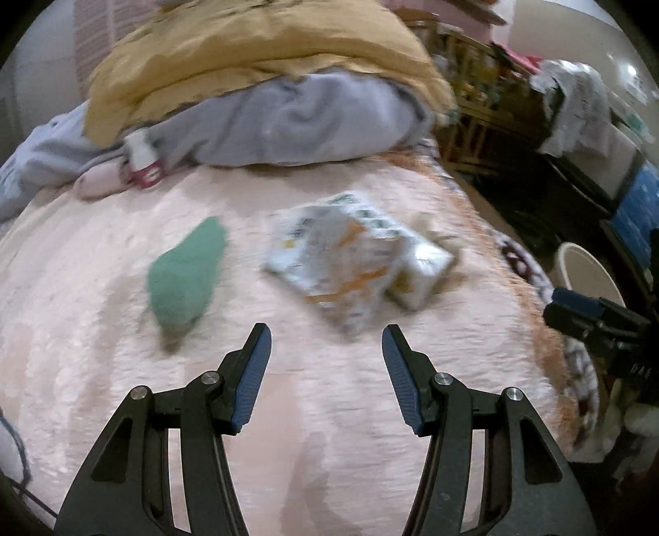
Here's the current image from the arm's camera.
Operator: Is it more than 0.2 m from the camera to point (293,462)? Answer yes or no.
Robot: no
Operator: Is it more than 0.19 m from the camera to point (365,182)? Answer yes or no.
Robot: yes
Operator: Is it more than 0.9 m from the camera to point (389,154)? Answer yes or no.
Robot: no
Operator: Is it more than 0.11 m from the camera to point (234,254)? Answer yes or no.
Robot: yes
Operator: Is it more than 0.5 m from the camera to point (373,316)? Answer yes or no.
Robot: no
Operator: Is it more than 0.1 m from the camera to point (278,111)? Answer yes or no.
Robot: yes
